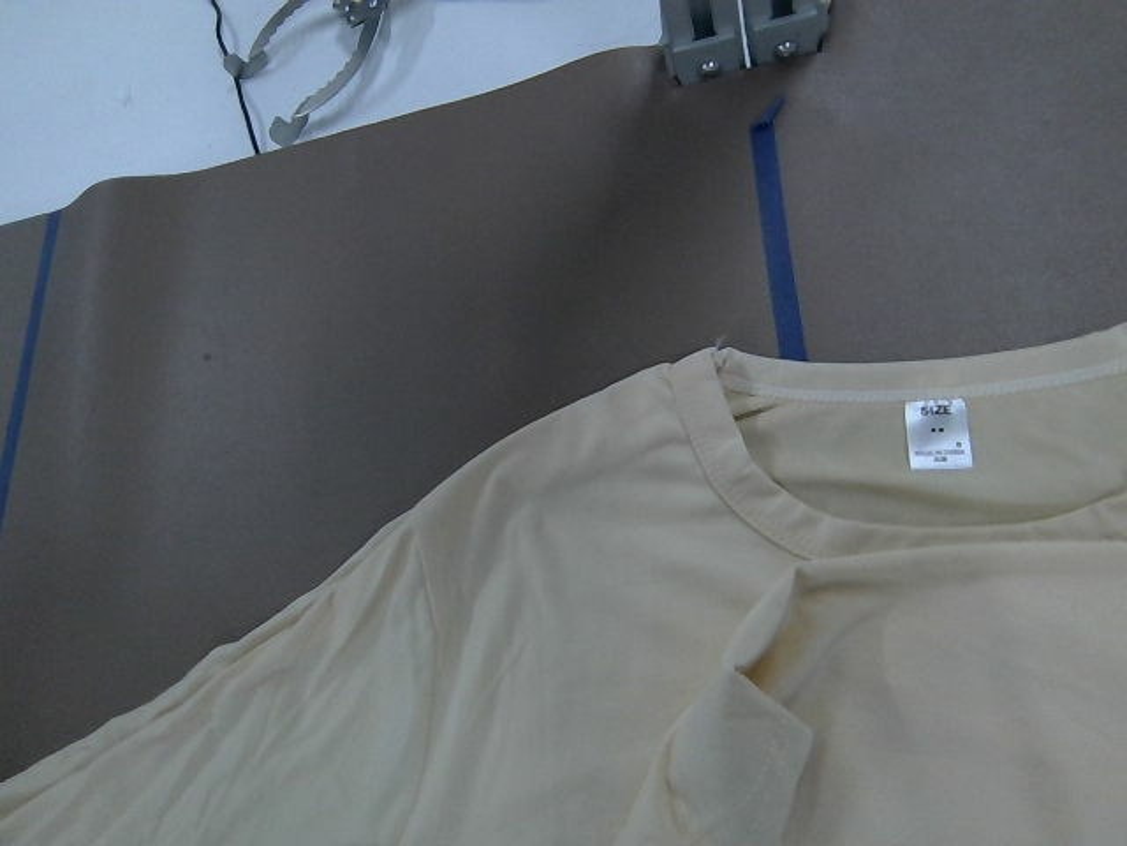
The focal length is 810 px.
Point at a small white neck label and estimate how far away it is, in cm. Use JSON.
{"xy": [937, 423], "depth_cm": 29.2}
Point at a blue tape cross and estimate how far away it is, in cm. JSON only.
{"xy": [765, 150], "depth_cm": 34.9}
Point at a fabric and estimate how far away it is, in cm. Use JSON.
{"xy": [691, 615], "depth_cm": 29.6}
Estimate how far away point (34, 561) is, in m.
0.396
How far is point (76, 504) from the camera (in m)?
0.400
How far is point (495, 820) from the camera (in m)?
0.292
